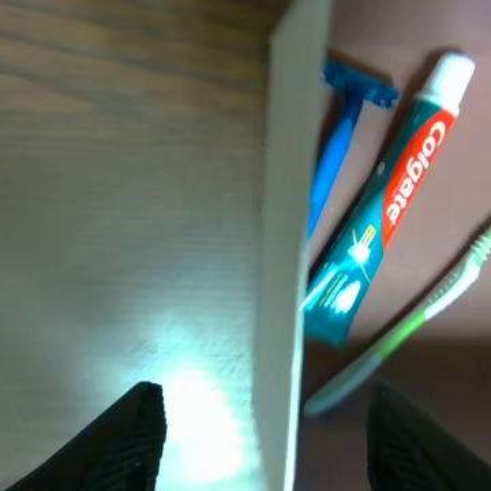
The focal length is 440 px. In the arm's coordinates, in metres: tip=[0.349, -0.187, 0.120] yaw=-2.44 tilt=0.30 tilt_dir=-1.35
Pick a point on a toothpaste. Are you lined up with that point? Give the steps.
Toothpaste: at (388, 220)
Spot straight below the gripper: (216, 263)
Offset right in the image ≈ 0.078 m
Offset up in the image ≈ 0.024 m
Image right, in the arm's axes = (cos(yaw), sin(yaw)) = (cos(-2.44), sin(-2.44)) = (-0.764, -0.645)
Image up, in the arm's axes = (-sin(yaw), cos(yaw)) = (0.645, -0.764)
Move = offset right · image right + offset up · image up = 0.078 · (-0.764, -0.645) + 0.024 · (0.645, -0.764) = (-0.044, -0.069) m
New position = tip + move = (0.349, -0.187) + (-0.044, -0.069) = (0.305, -0.256) m
Distance to move = √((-0.044)² + (-0.069)²) = 0.082 m
Lined up (within 0.02 m)? 0.082 ≥ 0.02, so no
